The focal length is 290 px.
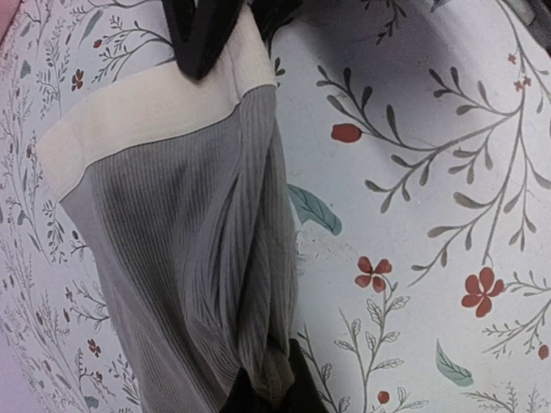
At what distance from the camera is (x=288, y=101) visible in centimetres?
11.1

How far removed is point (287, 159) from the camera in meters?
0.113

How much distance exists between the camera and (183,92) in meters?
0.100

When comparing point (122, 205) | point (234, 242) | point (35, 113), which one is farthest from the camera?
point (35, 113)

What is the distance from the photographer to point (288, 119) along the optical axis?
0.112 meters

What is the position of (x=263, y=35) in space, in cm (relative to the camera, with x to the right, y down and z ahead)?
(-0.4, -7.2, 11.2)

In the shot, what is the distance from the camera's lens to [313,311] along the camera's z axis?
115 millimetres

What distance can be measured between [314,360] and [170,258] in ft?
0.250

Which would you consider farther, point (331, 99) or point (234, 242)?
point (331, 99)

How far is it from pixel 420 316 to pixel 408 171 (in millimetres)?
57

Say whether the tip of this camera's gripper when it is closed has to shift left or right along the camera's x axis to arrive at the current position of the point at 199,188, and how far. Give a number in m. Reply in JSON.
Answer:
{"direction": "left", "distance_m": 0.027}

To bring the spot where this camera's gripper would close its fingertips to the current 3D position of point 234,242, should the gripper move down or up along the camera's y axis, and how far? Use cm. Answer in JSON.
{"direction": "up", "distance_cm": 4.1}

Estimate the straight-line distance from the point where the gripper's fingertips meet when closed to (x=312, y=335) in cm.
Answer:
2.9

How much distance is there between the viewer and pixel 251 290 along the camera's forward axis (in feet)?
0.263

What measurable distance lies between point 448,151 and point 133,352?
18.1cm

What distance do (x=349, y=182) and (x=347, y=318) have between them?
5.5 centimetres

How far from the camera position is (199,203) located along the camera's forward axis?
102 mm

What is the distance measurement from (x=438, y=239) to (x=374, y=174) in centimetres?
3.5

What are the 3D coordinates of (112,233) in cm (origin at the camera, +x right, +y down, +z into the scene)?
(-6.2, 1.2, 10.1)

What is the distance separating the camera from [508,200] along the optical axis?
85mm

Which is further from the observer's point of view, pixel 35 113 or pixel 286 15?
pixel 35 113

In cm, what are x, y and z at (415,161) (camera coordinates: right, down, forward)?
(5.1, -1.5, 9.7)

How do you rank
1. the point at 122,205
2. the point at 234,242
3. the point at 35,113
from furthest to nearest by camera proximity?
the point at 35,113 > the point at 122,205 > the point at 234,242

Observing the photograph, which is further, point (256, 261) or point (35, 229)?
point (35, 229)

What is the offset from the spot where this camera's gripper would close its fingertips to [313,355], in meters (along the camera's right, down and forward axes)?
(0.018, 0.016, 0.023)

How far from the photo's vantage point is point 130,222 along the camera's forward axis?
0.332ft

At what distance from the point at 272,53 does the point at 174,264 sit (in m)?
0.093
